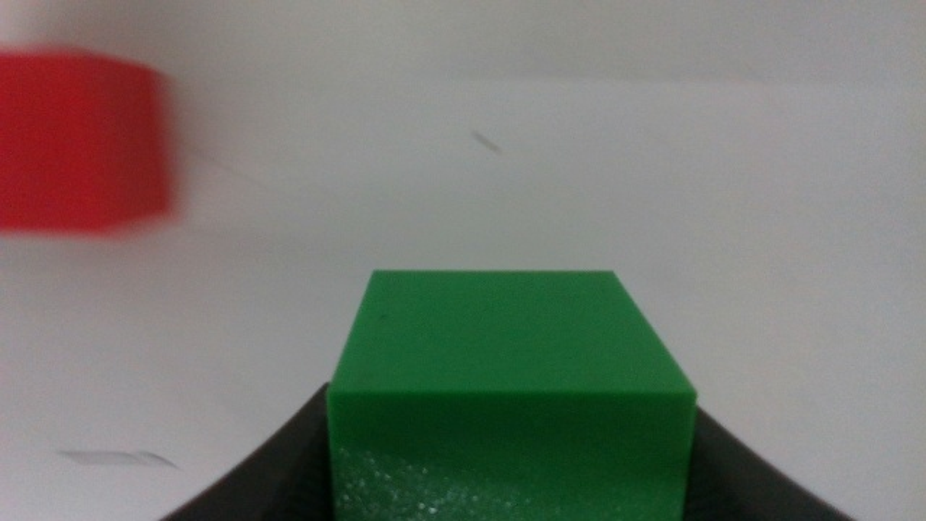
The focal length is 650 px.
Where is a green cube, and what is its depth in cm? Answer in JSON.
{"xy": [510, 391], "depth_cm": 10.1}
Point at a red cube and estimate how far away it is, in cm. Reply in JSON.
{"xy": [81, 141], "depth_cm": 16.8}
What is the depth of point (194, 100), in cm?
23.2
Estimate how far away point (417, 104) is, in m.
0.236
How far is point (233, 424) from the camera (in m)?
0.257
